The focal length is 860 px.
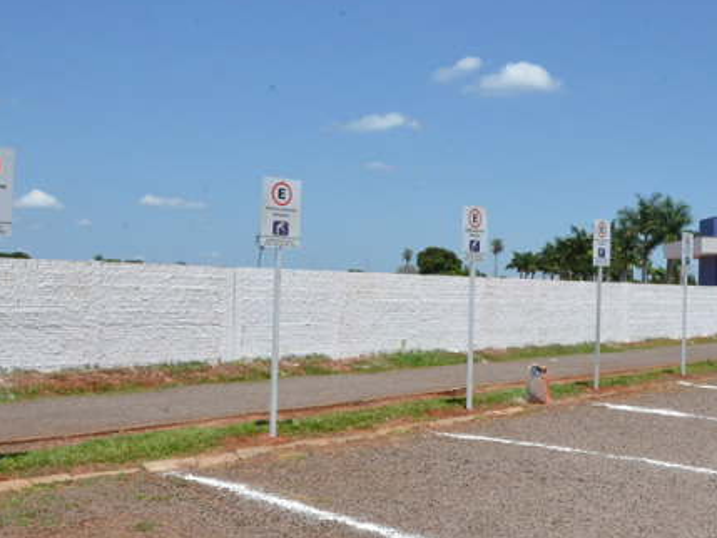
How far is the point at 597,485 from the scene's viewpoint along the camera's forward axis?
7655 millimetres

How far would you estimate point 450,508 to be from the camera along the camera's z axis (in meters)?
6.78

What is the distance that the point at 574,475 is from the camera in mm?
8073

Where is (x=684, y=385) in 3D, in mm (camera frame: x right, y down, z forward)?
(6342, 2262, 16307)

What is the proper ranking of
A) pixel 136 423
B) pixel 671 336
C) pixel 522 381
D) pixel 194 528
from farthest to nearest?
1. pixel 671 336
2. pixel 522 381
3. pixel 136 423
4. pixel 194 528

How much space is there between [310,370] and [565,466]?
1036cm

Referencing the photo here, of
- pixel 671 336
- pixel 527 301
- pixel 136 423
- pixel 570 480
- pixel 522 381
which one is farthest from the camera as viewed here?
pixel 671 336

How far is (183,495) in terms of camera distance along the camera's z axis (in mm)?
7246

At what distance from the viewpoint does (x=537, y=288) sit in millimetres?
26134

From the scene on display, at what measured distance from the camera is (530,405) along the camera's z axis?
43.5 ft

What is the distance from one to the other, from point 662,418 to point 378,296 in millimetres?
9987

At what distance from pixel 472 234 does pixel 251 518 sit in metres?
6.76

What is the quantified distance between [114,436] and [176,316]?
7.11 meters

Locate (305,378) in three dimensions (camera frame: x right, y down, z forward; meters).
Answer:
(-1.06, 2.18, 17.16)

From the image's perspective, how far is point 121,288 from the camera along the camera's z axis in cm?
1614

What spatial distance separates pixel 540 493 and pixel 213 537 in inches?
114

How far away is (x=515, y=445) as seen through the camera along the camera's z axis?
9695 millimetres

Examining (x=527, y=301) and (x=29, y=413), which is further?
(x=527, y=301)

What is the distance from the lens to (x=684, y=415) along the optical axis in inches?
483

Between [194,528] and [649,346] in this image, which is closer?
[194,528]

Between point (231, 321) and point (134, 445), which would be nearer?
point (134, 445)

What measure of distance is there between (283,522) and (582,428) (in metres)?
5.80

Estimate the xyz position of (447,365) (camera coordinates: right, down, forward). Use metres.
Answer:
(2.18, 2.36, 20.89)
